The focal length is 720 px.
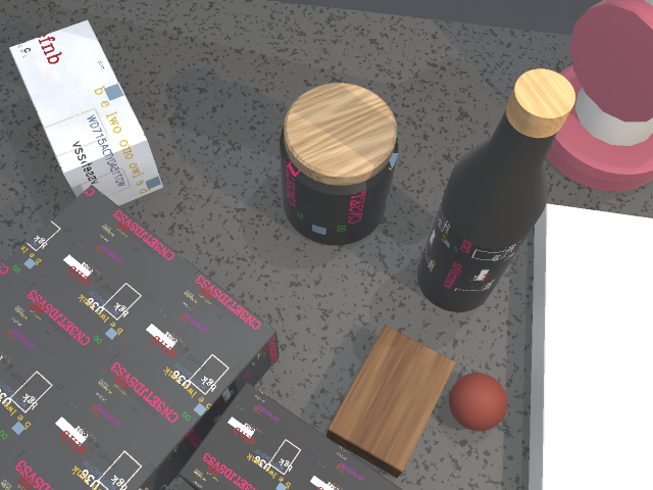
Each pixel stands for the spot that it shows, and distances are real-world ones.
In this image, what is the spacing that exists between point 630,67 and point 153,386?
381 millimetres

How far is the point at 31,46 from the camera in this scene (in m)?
0.560

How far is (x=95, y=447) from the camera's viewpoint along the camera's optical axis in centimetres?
44.3

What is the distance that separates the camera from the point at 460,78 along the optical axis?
0.649 m

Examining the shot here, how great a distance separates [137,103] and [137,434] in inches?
11.90

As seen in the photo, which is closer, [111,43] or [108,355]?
[108,355]

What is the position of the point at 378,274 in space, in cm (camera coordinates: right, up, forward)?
(4.0, -2.3, 56.4)

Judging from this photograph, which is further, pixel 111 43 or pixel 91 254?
pixel 111 43

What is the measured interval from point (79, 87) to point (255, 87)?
15.6cm

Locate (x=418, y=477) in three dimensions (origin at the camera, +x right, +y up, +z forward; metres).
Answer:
(0.064, -0.160, 0.500)

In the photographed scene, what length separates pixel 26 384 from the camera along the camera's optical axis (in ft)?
1.503

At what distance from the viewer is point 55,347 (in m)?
0.469

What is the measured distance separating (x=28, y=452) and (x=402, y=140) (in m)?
0.373

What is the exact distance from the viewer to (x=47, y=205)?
1.906 ft

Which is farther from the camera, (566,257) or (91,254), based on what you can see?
(566,257)

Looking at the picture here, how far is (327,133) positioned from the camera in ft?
1.613

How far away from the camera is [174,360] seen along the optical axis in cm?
46.8
